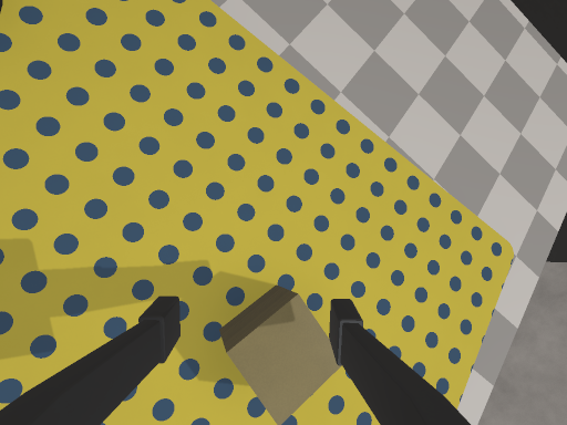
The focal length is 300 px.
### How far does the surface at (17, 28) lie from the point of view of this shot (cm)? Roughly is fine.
roughly 18 centimetres

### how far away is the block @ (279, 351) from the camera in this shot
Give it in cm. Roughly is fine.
roughly 16 centimetres

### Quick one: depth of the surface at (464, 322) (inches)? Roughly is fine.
roughly 10 inches

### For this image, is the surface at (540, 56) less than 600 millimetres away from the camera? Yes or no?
yes

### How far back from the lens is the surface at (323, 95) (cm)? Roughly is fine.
roughly 24 centimetres

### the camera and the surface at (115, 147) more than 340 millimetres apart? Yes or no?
no

